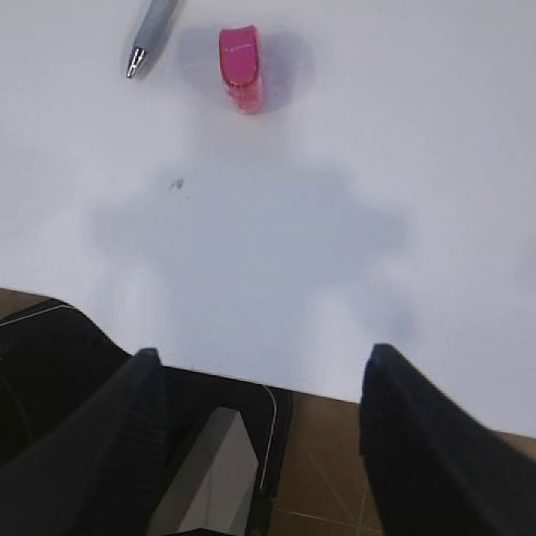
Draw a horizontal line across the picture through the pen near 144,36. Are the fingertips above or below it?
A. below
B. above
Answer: A.
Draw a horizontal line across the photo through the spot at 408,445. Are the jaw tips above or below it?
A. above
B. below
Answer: A.
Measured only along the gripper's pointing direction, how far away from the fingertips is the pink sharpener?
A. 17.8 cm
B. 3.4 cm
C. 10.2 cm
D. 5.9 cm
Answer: A.
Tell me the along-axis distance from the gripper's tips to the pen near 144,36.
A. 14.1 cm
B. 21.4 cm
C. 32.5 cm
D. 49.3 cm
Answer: B.
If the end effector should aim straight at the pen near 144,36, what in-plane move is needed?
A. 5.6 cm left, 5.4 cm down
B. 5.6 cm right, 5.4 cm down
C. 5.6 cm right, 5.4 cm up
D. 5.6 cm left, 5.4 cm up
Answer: D.
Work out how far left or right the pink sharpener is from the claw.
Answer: 0.6 cm left
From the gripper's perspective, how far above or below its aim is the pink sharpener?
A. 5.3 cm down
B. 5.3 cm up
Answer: B.
